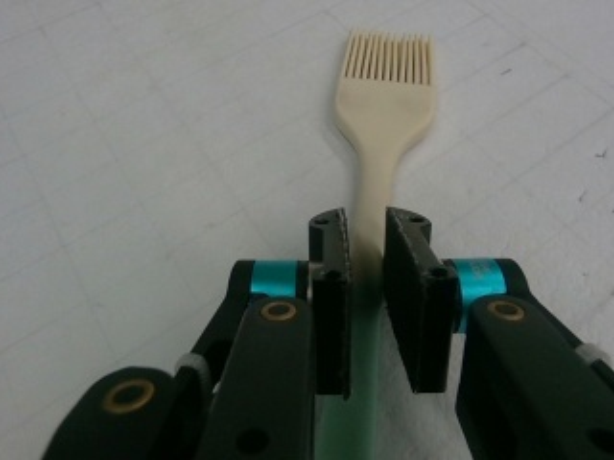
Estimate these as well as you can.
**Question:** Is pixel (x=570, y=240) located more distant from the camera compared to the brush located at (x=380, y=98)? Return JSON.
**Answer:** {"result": false}

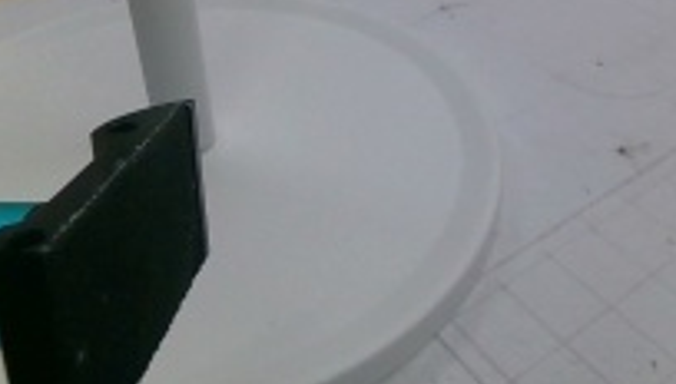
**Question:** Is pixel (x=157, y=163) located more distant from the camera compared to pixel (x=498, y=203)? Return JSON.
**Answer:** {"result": false}

